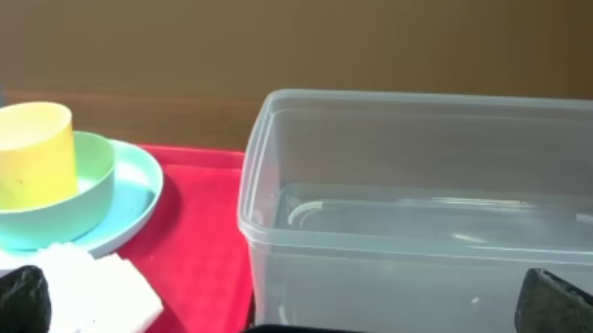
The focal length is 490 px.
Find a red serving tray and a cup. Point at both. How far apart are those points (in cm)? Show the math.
Red serving tray: pixel (185, 250), depth ≈ 37.4 cm
Cup: pixel (18, 137), depth ≈ 35.6 cm
Gap in the image plane ≈ 14.8 cm
Depth gap = 37.4 − 35.6 = 1.8 cm
Total distance = √(gap in the image plane² + depth gap²) = √(14.8² + 1.8²) = 14.9 cm
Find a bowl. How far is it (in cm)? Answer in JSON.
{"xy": [54, 223], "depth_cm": 34.4}
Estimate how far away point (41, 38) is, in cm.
63.3
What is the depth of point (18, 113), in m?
0.379
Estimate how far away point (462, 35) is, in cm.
57.8
